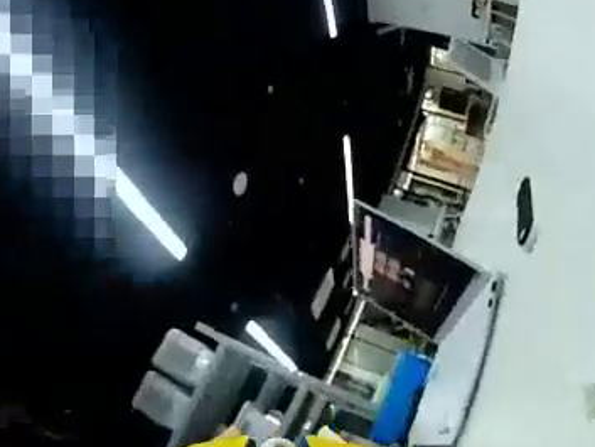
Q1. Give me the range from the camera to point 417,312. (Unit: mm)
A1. 692

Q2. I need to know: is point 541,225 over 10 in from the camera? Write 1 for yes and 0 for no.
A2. 1

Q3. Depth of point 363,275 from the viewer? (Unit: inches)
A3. 29.1

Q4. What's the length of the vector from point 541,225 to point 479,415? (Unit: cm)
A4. 22.9

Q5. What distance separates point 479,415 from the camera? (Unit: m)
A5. 0.321

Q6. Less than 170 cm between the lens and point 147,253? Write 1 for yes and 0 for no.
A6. 0

